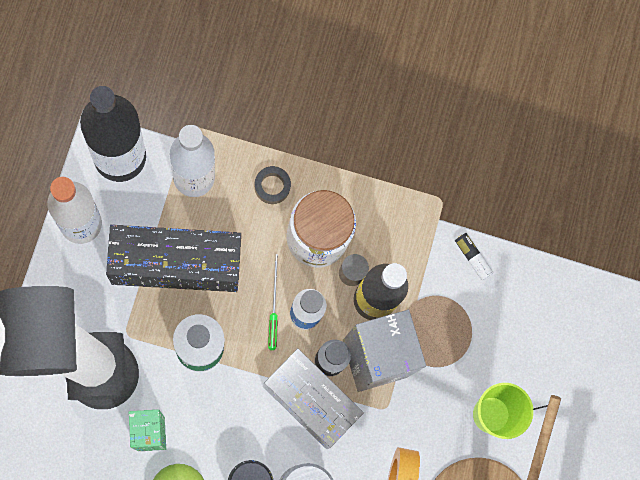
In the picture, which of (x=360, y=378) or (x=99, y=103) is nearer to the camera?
(x=99, y=103)

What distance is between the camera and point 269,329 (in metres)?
1.924

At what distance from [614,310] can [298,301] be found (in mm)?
478

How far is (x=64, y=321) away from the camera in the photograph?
135.3cm

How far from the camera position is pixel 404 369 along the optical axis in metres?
1.742

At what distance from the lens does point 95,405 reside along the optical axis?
186.3 centimetres

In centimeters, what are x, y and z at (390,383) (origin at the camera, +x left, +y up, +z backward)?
(-10.0, -20.3, -193.1)

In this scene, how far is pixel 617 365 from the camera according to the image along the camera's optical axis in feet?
6.434

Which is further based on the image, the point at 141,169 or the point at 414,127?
the point at 414,127

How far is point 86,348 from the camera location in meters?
1.512

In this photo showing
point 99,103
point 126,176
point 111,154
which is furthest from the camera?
point 126,176

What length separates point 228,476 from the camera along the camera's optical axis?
6.184 feet

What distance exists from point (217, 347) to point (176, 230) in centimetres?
17.1

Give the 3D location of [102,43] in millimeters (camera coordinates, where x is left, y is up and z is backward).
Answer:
(427, 385, -2681)

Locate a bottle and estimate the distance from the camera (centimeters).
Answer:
(307, 309), 180.0 centimeters

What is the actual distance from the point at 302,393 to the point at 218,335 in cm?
14.4

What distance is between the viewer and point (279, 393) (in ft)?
6.059

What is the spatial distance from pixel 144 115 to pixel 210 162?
0.873 meters
